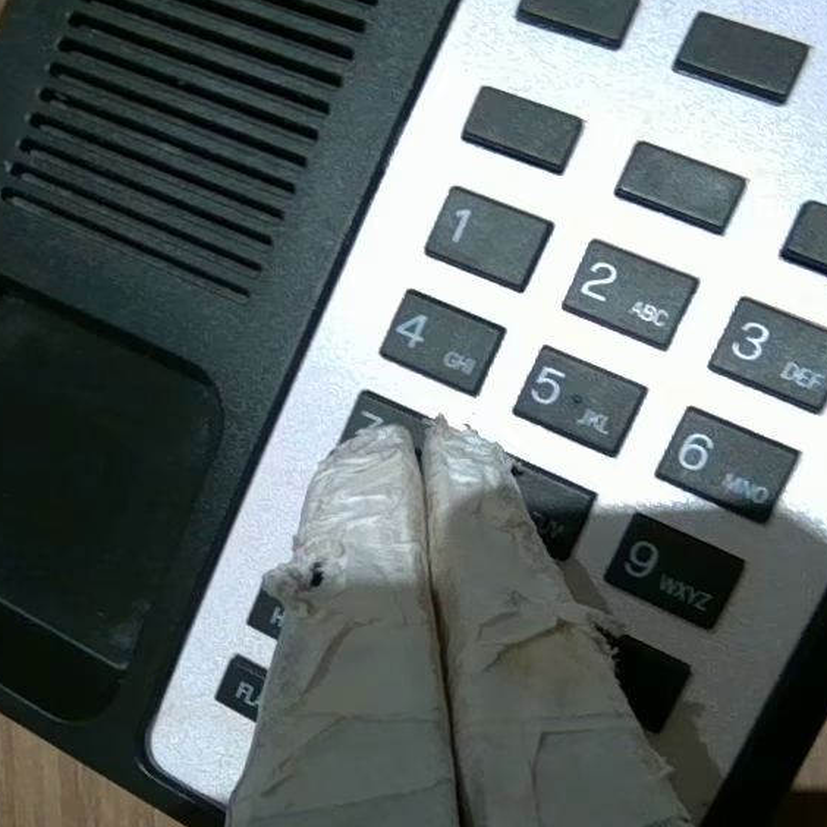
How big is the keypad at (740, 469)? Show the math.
Real size: about 1.5 cm
Endpoints: (673, 438), (782, 489)
Size in the image = sqrt((782 - 673)^2 + (489 - 438)^2) = 120 px
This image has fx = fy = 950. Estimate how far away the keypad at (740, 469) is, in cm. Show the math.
Distance = focal length * real size / size in the image = 950 * 1.5 / 120 = 11.9 cm
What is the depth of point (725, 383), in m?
0.122
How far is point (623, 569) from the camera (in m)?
0.125
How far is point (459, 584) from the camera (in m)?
0.095
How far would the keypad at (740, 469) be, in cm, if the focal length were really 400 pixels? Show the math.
Distance = focal length * real size / size in the image = 400 * 1.5 / 120 = 5.0 cm
